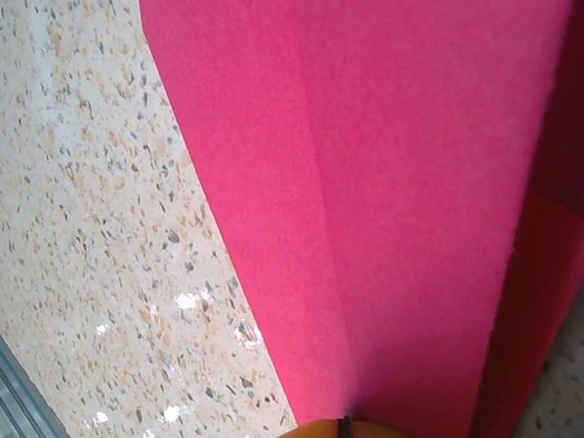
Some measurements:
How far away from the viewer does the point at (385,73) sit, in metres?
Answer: 0.067
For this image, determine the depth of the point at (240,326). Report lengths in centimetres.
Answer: 11.0
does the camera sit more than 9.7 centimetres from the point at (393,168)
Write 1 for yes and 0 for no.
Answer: 0
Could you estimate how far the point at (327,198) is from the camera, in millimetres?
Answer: 80
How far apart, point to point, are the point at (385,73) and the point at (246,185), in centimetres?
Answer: 3.7
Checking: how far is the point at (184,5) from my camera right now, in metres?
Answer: 0.096
